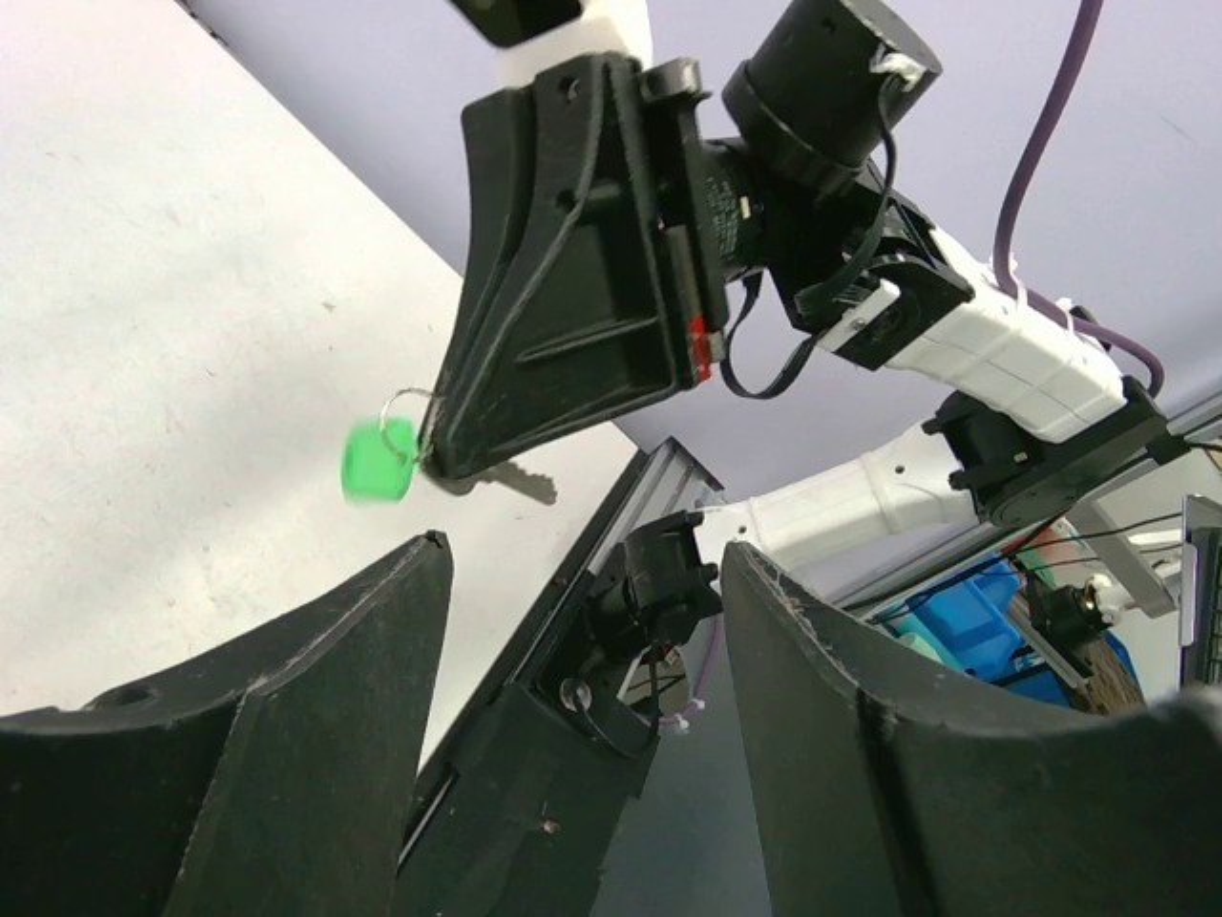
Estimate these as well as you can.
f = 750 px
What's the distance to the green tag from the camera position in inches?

7.3 inches

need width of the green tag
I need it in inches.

0.7 inches

